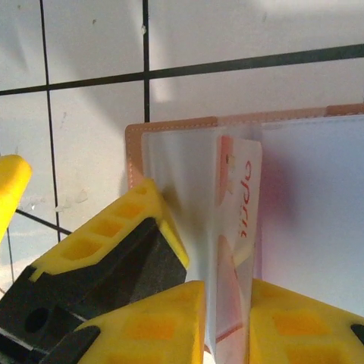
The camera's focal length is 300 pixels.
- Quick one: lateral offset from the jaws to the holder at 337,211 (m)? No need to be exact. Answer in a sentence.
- The left-right offset of the holder at 337,211 with respect to the end effector is 0.04 m to the right.
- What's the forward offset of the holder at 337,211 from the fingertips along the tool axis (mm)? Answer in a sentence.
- The approach depth from the fingertips to the holder at 337,211 is about 17 mm.
